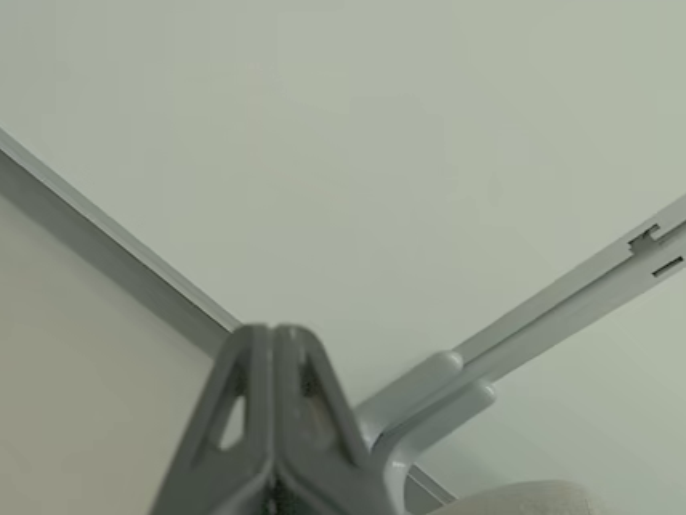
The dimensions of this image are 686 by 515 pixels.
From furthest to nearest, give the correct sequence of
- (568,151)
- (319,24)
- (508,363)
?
(508,363) > (568,151) > (319,24)

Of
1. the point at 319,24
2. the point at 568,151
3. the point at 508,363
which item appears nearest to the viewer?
the point at 319,24

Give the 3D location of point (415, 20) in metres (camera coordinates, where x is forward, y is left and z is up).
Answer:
(0.746, -0.065, 0.216)

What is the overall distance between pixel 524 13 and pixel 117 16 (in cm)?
37.3

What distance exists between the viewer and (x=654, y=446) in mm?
1039

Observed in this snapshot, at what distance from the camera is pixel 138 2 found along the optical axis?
727 millimetres

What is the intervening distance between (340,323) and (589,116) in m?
0.344

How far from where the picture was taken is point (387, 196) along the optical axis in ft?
2.767

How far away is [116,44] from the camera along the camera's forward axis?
0.747m

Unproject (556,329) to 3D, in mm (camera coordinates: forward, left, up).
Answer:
(943, -246, -85)

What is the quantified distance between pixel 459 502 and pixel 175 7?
21.72 inches

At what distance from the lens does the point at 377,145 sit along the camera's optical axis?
81.3 cm

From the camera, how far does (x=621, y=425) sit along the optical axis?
1020 millimetres

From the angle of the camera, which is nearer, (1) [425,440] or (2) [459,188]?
(2) [459,188]

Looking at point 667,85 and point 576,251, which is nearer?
point 667,85

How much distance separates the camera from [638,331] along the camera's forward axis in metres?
0.944

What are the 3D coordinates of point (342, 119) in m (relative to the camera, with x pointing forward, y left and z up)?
(0.796, 0.001, 0.136)

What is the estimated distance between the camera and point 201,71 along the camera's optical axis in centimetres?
76.5

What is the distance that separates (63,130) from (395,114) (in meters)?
0.337

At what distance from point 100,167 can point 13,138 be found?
94mm

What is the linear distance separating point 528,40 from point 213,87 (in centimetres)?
29.7

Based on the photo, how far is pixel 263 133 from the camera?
0.802m

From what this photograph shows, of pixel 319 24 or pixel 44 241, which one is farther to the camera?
pixel 44 241
